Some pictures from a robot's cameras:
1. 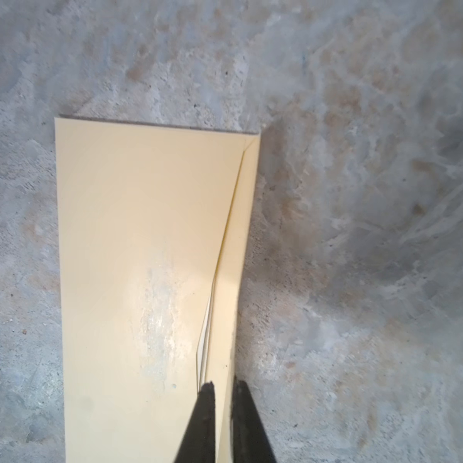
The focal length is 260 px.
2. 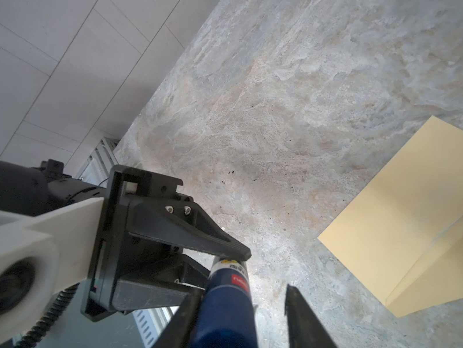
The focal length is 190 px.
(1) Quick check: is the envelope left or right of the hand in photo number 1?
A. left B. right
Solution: A.
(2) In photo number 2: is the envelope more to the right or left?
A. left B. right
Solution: B.
